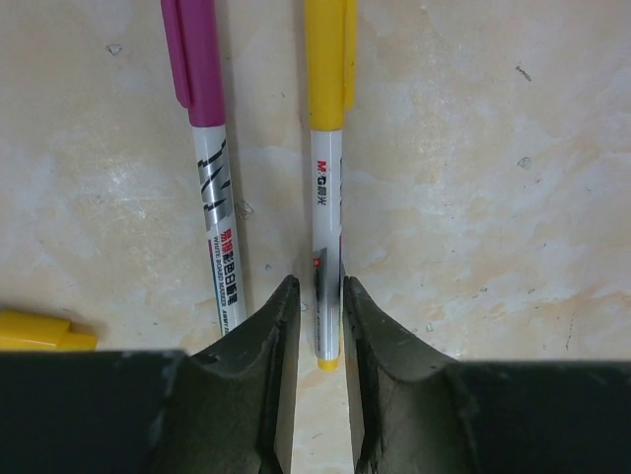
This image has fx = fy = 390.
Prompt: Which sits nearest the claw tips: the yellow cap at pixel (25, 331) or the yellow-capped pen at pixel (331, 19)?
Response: The yellow-capped pen

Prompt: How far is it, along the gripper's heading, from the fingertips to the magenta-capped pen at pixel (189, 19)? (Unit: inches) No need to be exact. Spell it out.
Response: One inch

